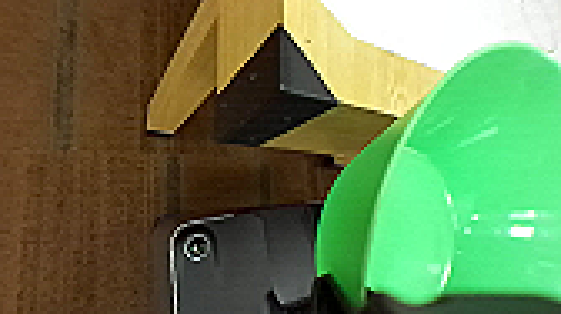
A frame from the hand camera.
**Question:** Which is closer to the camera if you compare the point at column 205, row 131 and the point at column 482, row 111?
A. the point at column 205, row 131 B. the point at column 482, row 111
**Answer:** B.

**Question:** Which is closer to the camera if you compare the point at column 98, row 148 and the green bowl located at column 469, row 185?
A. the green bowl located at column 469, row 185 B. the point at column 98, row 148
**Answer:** A.

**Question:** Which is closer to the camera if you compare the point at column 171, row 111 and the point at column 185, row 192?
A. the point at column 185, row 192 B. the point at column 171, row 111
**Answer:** B.

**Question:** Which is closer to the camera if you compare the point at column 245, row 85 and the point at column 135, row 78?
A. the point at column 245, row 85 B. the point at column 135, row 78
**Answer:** A.

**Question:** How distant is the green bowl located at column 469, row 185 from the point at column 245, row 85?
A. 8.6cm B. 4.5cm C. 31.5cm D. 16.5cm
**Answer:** D.

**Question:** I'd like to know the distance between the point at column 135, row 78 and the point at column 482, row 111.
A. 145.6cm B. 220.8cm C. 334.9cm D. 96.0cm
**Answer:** D.

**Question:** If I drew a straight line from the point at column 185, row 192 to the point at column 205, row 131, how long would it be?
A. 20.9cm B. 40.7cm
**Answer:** A.

